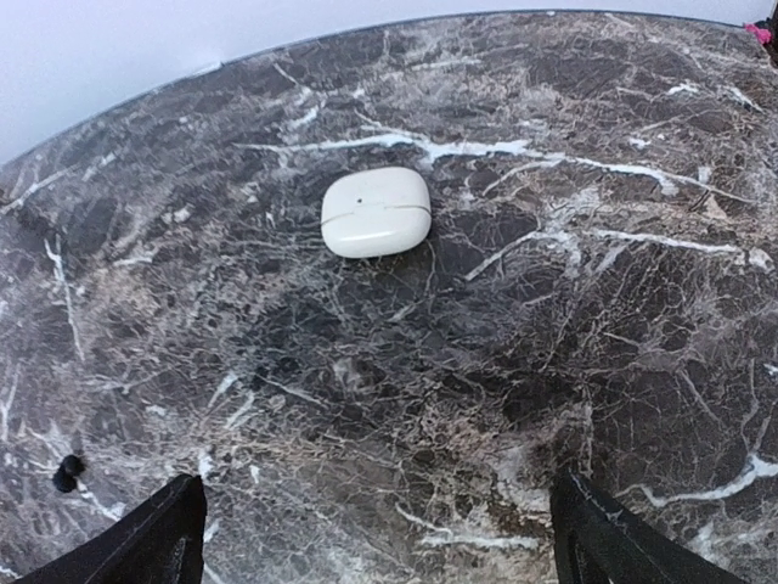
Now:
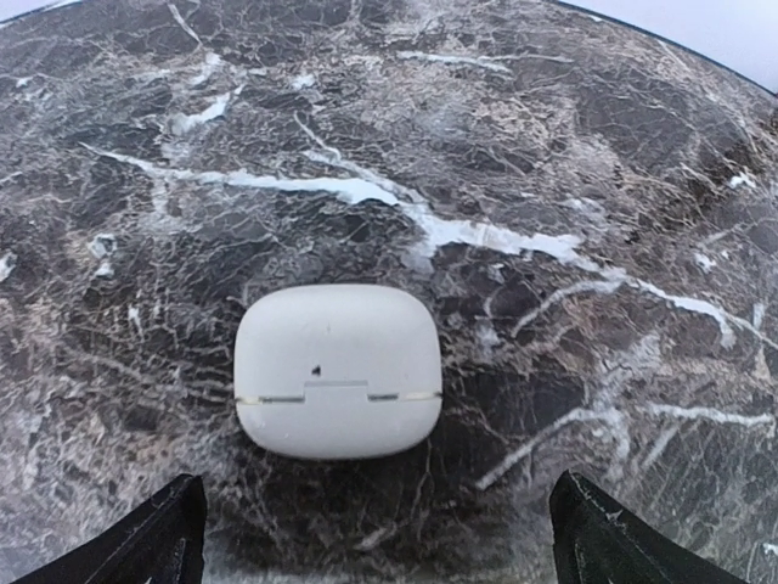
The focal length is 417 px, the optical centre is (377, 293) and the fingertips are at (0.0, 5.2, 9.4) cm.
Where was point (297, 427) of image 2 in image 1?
[350, 229]
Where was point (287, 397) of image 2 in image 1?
[345, 213]
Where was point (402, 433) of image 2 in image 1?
[404, 226]
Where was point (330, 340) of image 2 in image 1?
[366, 187]
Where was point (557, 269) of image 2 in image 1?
[512, 158]
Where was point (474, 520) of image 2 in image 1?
[466, 300]
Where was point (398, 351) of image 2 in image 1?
[400, 188]
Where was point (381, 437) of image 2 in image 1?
[393, 229]
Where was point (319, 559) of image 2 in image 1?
[367, 330]
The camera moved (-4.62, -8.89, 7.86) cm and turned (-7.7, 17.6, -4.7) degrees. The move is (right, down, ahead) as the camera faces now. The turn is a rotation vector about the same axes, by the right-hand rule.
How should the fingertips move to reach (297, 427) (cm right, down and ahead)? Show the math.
In image 1: (350, 229)
Lens distortion: small
Corrected for the turn = (350, 229) rotated by (7.7, -17.6, 4.7) degrees = (220, 155)
Parallax in y = 155 - 427 = -272 px
Pixels from centre = 155 - 293 = -138 px
Depth = (focal length * move down - pixels from centre * move ahead) / parallax = (417 * (-8.89) - (-138) * 7.86) / (-272) = (-3707.13 - (-1084.68)) / (-272) = -2622.45 / (-272) = 9.6 cm
Right of the camera: about -2.0 cm
Down from the camera: about 3.3 cm
Offset = (right, down, depth) - fingertips = (-2.0, 3.3, 9.6) - (0.0, 5.2, 9.4) = (-2.0, -1.9, 0.2) cm
Between the fingers? maybe
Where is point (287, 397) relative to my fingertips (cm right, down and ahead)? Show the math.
In image 1: (345, 213)
Lens distortion: small
Corrected for the turn = (345, 213) rotated by (7.7, -17.6, 4.7) degrees = (215, 136)
Parallax in y = 136 - 397 = -261 px
Pixels from centre = 136 - 293 = -157 px
Depth = (focal length * move down - pixels from centre * move ahead) / parallax = (417 * (-8.89) - (-157) * 7.86) / (-261) = (-3707.13 - (-1234.02)) / (-261) = -2473.11 / (-261) = 9.5 cm
Right of the camera = (x - centre x) * depth / focal length = (287 - 377) * 9.5 / 417 = -2.1 cm
Down from the camera = (y - centre y) * depth / focal length = (397 - 293) * 9.5 / 417 = 2.4 cm
Offset = (right, down, depth) - fingertips = (-2.1, 2.4, 9.5) - (0.0, 5.2, 9.4) = (-2.1, -2.8, 0.1) cm
Between the fingers? no
